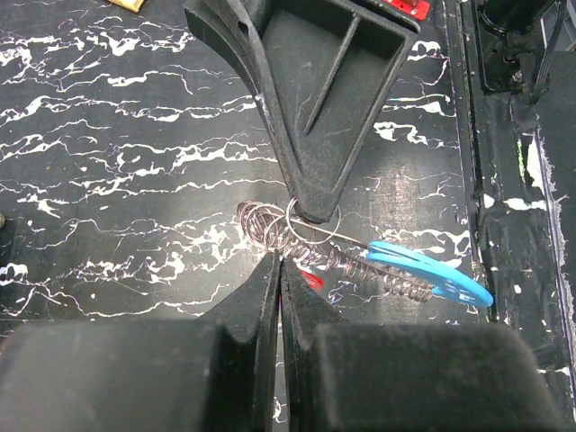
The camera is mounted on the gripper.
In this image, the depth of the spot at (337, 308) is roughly 366mm.
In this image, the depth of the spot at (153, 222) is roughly 406mm.
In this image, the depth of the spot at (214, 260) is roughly 390mm.
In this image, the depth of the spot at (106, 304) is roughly 391mm.
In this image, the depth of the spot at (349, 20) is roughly 136mm.
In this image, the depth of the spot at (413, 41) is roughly 134mm.
